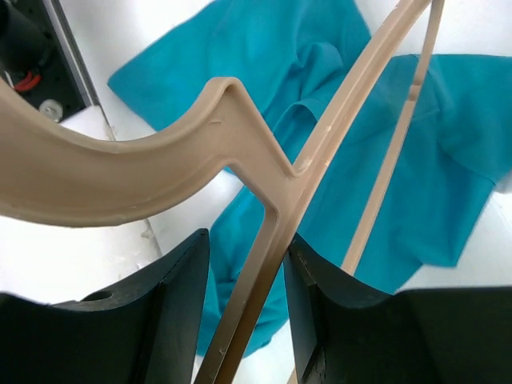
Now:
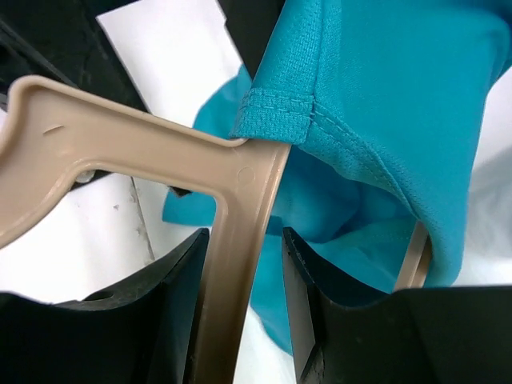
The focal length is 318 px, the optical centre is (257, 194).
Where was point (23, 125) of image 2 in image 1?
moved
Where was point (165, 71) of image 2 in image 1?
out of view
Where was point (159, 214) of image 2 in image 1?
hidden
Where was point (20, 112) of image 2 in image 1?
moved
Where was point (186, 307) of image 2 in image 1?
on the gripper
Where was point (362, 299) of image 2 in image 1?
on the gripper
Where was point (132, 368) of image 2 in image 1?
on the gripper
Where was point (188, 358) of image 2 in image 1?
on the gripper
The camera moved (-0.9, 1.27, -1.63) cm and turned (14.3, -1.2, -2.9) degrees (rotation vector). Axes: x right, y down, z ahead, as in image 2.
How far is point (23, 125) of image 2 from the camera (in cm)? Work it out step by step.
Match in image 1: it moved, so can't triangulate
Depth ≈ 6.9 cm
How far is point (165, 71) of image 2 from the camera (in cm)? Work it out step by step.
Match in image 1: out of view, so can't triangulate
Depth ≈ 45.5 cm
